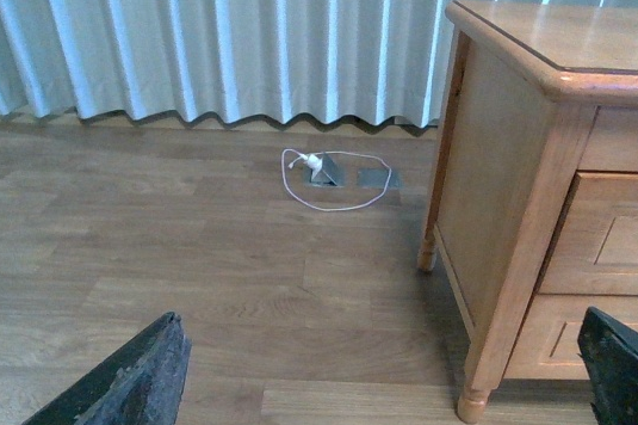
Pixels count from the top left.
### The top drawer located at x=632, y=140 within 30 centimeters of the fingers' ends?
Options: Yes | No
No

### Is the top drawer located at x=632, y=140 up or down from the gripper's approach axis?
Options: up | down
down

